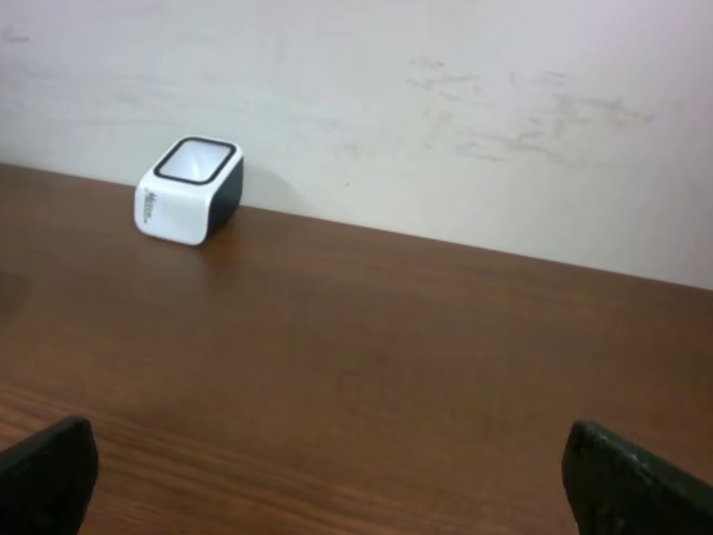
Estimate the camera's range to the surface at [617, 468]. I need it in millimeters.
about 80 mm

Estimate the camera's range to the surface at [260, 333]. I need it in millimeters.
about 408 mm

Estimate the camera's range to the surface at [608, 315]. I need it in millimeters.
about 522 mm

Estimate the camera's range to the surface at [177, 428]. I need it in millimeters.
about 307 mm

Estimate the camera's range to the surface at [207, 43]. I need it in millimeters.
about 564 mm

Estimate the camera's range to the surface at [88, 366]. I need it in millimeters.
about 344 mm

